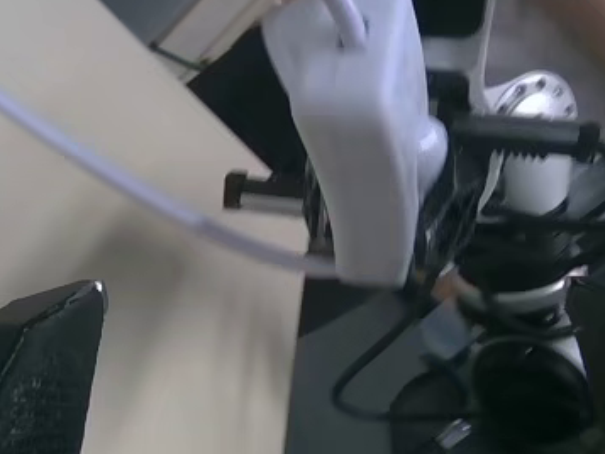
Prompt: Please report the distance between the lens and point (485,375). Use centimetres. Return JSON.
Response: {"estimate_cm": 36.7}

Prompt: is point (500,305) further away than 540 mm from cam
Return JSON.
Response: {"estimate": false}

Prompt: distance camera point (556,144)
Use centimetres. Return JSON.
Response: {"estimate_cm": 19.2}

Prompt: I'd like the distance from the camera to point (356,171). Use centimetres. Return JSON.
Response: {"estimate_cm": 9.2}

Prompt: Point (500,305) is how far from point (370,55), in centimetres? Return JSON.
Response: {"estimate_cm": 28.9}

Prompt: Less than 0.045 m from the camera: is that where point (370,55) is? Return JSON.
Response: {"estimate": false}

